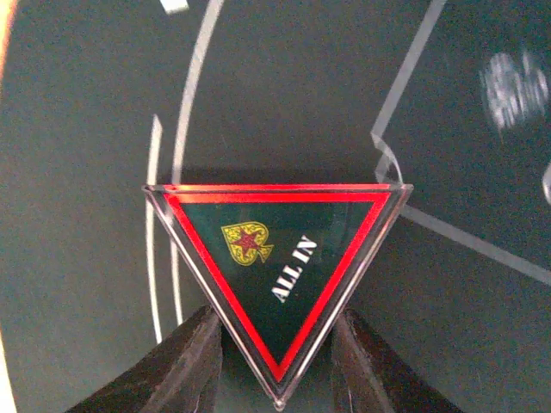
The spot at (520,194) appears at a camera distance of 9.4 cm.
The spot at (534,39) appears at a camera distance of 9.2 cm.
The spot at (380,214) appears at a camera distance of 8.5 cm.
